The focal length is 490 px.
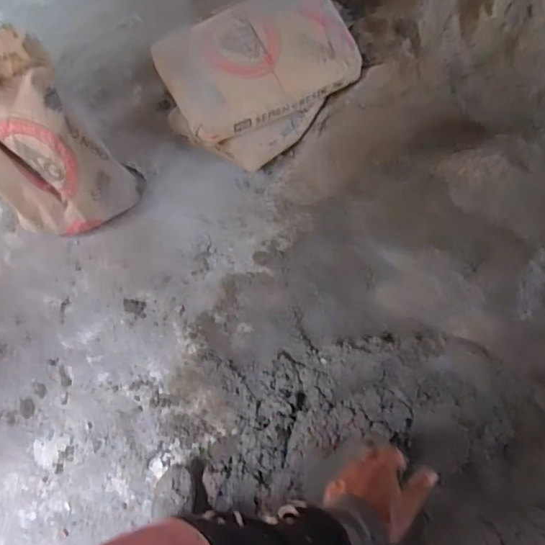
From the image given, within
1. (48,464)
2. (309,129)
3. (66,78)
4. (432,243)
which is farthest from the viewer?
(66,78)

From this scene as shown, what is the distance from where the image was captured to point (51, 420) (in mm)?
1323

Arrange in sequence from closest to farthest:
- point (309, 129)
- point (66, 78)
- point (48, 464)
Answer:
point (48, 464) < point (309, 129) < point (66, 78)

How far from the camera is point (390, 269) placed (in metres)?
1.573

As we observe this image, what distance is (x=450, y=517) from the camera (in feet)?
3.970

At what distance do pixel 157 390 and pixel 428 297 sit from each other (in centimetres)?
86.2

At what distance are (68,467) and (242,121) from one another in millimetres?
1115

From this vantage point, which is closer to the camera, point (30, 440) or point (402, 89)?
point (30, 440)

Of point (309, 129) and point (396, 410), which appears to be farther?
point (309, 129)

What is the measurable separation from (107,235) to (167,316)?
1.135 feet

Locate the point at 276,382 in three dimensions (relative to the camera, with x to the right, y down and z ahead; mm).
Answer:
(13, 314, 1353)

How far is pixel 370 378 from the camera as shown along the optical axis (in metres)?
1.346

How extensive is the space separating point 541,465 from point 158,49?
165.6 cm

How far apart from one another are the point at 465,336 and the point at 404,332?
176 mm

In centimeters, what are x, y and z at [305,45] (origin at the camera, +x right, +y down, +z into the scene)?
(10.0, -65.9, 156.5)

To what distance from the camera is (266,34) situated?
62.00 inches

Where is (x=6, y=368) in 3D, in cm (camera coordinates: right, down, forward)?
(-75.7, 28.0, 138.5)

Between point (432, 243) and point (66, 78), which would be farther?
point (66, 78)

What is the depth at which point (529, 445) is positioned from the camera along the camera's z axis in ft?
4.244

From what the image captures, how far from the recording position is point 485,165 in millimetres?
1589

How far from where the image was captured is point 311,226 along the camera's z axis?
1646 millimetres

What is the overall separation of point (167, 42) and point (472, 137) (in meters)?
1.058

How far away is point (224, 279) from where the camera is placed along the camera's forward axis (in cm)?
155.8
